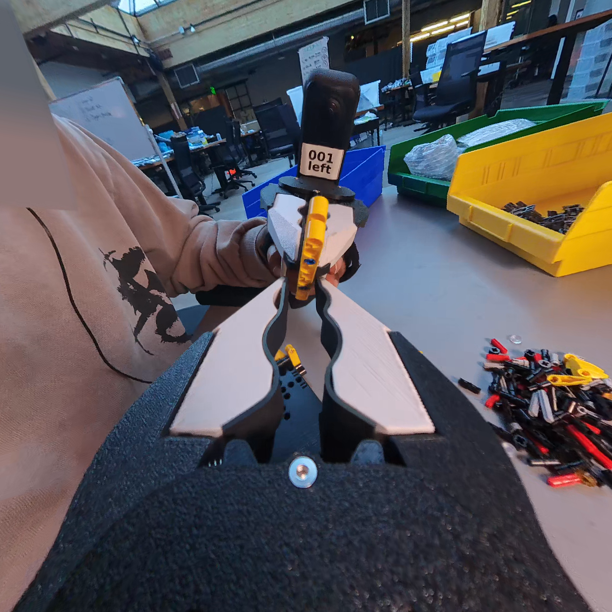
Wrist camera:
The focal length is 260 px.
farther from viewpoint the point at (527, 592) vs the point at (608, 73): the point at (608, 73)
d(the point at (83, 446), the point at (160, 1)): 813 centimeters
depth to the point at (83, 446): 17 centimeters
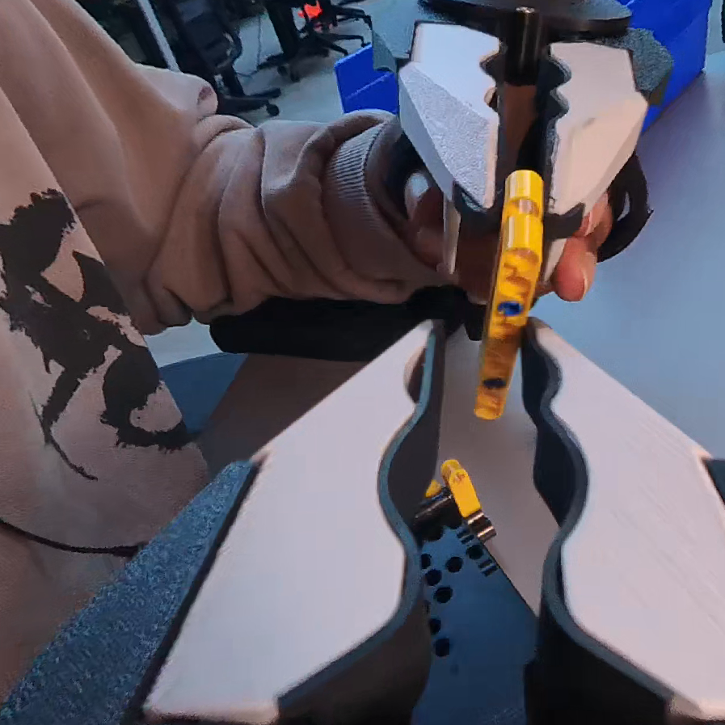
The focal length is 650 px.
farther from viewpoint the point at (555, 661) vs the point at (279, 393): the point at (279, 393)
d(the point at (246, 42), the point at (184, 280)): 548 centimeters
depth to the point at (184, 280): 40 centimeters
